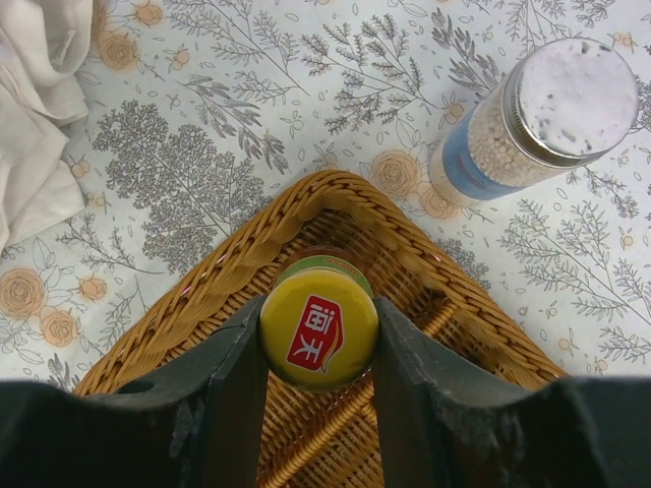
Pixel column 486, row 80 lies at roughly 35.1 centimetres from the camera.
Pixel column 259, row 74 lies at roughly 34.8 centimetres from the camera.
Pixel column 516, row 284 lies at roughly 34.2 centimetres from the camera.
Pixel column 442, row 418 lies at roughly 5.7 centimetres from the camera.
